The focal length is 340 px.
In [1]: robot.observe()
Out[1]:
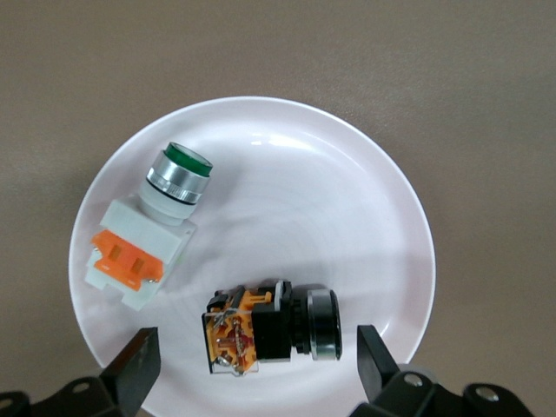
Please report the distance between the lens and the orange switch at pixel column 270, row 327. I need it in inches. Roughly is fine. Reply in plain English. I'd estimate 6 inches.
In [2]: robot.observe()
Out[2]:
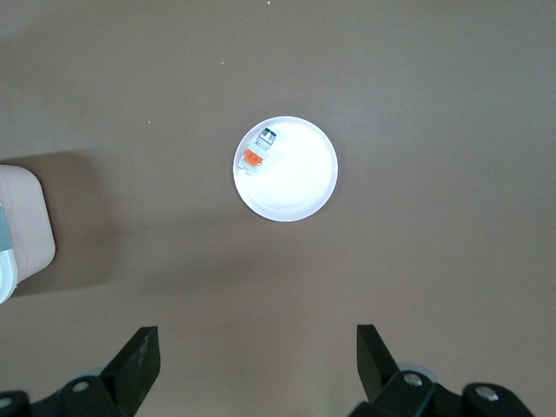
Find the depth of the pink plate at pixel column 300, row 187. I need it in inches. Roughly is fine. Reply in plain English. It's 24 inches away.
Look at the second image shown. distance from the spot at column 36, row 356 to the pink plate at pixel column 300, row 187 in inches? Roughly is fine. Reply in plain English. Estimated: 25 inches.
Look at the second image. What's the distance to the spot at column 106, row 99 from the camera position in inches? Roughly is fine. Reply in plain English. 23 inches, roughly.
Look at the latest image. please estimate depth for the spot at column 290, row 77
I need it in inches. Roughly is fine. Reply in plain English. Its depth is about 23 inches.
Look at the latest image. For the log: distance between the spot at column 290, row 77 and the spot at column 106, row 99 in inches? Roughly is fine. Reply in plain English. Straight line: 13 inches.
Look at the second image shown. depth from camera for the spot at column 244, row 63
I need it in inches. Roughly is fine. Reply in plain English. Roughly 23 inches from the viewpoint.
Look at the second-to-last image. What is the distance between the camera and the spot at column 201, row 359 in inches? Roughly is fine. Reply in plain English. The spot at column 201, row 359 sits about 8 inches away.
